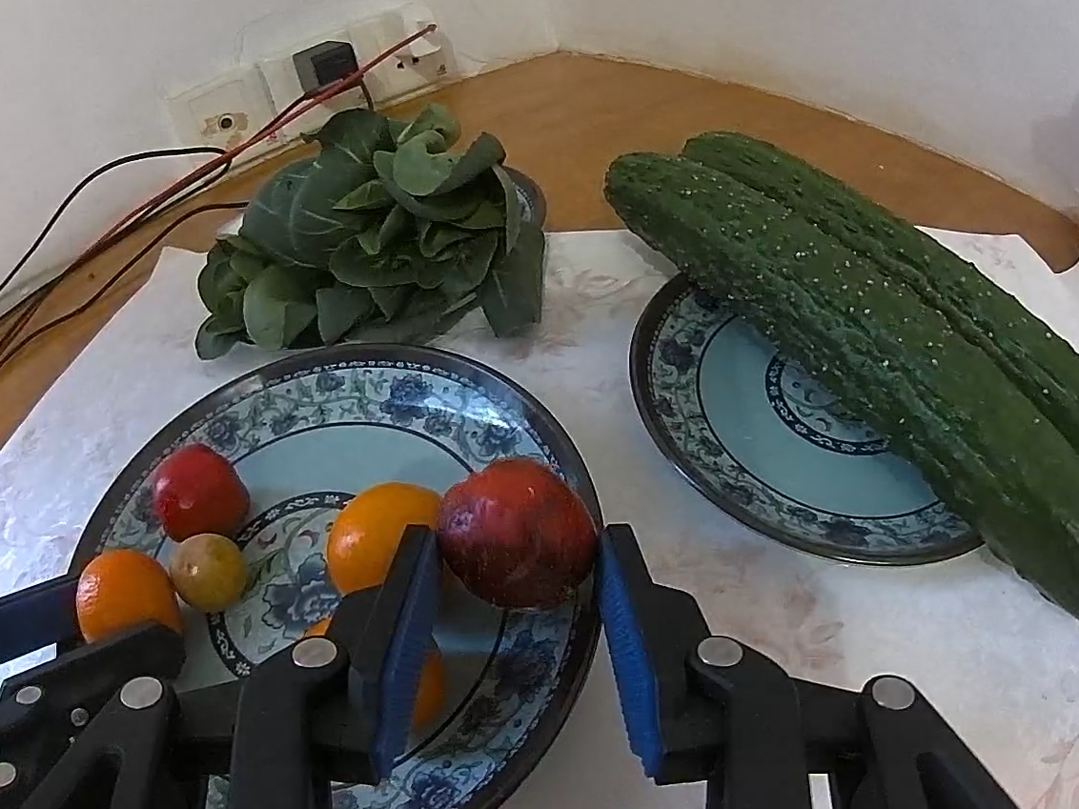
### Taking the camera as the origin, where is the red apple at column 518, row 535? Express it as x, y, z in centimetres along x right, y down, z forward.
(0.0, 2.8, 11.2)

